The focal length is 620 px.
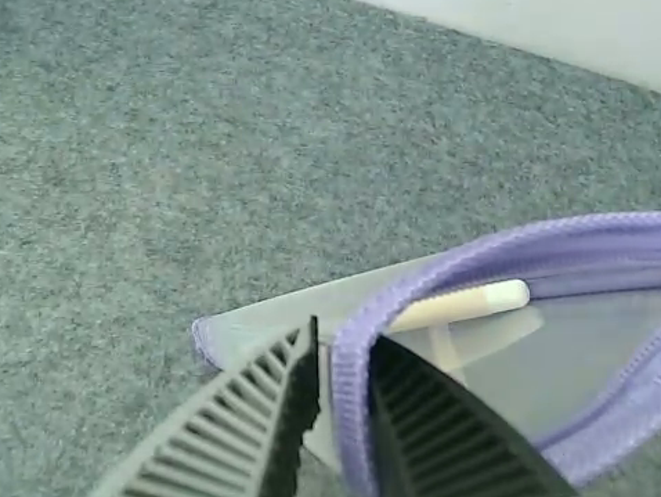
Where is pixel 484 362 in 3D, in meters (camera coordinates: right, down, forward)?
(0.074, 0.054, 0.296)

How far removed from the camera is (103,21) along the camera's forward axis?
0.382 m

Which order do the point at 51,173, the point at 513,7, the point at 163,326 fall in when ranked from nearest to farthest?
the point at 163,326 → the point at 51,173 → the point at 513,7

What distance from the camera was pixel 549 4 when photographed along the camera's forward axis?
399 mm

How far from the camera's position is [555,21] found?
40.8cm

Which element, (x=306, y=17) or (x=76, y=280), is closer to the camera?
(x=76, y=280)

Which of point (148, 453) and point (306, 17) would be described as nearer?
point (148, 453)

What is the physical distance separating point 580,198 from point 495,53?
0.393 ft

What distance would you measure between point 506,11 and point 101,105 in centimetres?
26.3

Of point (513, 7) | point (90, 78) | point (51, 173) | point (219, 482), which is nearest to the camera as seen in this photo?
point (219, 482)

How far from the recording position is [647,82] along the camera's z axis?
1.420 ft

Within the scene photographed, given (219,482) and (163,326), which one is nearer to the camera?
(219,482)

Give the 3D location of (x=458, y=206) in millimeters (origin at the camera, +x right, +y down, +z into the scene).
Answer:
(75, -24, 363)

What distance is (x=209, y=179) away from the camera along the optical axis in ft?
1.134

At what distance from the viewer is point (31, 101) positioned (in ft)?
1.150

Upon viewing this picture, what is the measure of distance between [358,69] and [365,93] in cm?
1.9

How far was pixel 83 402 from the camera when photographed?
286 mm

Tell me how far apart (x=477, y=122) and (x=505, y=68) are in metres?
0.055

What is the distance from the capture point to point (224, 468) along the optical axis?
0.298 feet

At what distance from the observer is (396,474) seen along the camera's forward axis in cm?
9.3

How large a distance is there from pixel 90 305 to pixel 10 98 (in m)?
0.130

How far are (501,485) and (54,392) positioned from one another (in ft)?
0.821

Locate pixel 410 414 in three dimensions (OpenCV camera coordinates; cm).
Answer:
(1.3, 2.8, 10.4)
